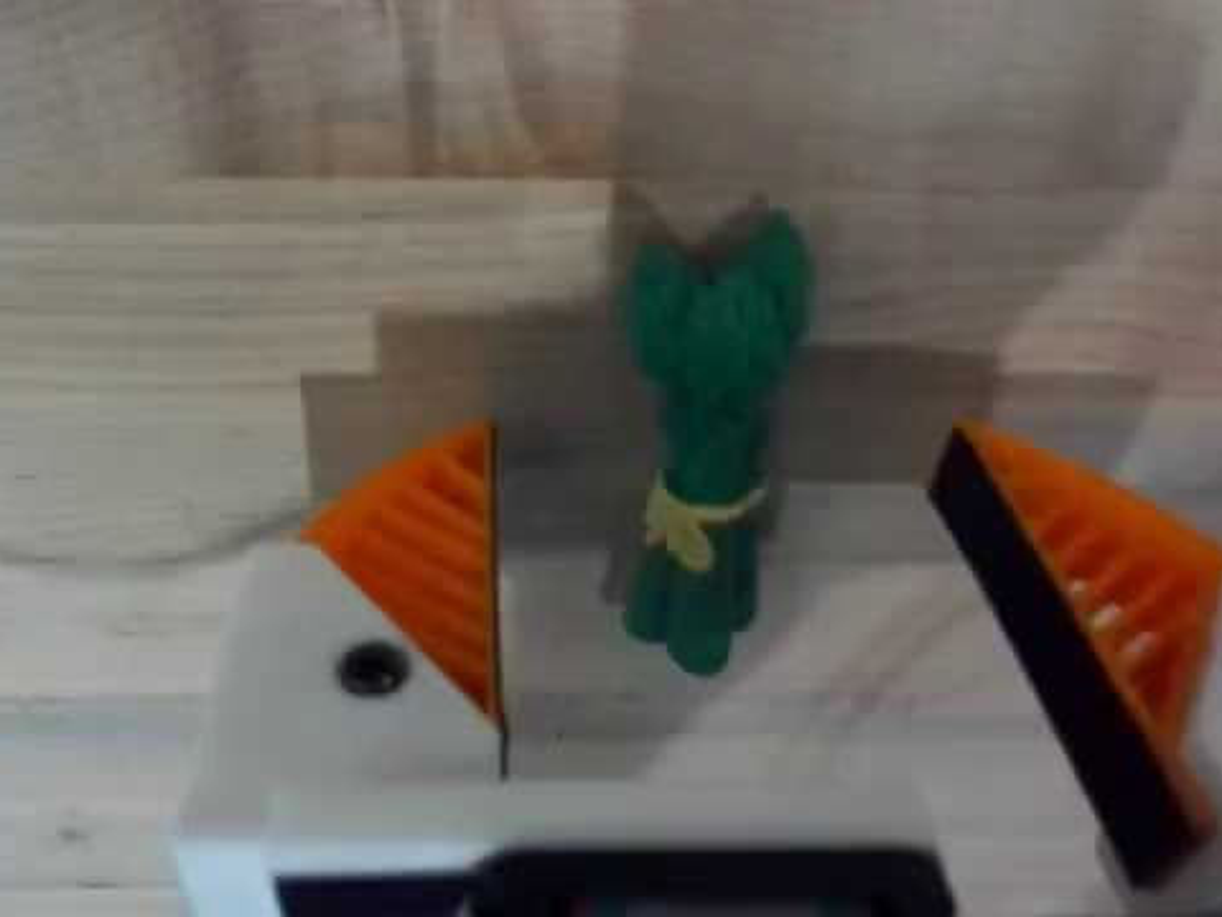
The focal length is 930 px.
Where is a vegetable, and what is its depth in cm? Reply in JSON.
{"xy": [709, 431], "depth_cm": 18.3}
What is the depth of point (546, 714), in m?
0.238
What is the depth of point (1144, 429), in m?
0.200
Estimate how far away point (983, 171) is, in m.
0.175
